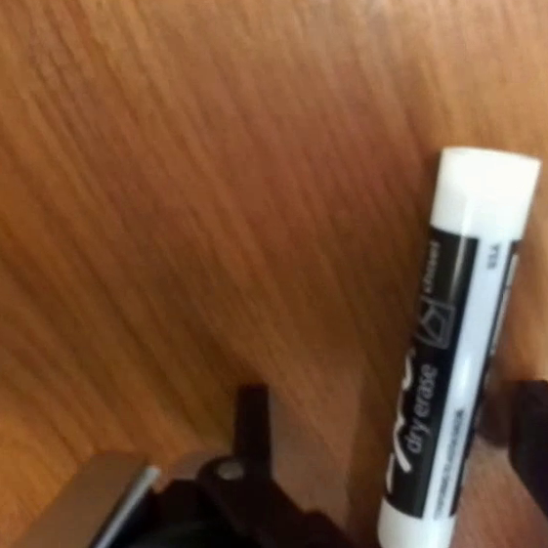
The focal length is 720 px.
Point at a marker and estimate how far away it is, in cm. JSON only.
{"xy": [487, 178], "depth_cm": 12.7}
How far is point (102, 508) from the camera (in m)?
0.111
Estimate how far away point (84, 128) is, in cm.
13.9
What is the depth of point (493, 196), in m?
0.127
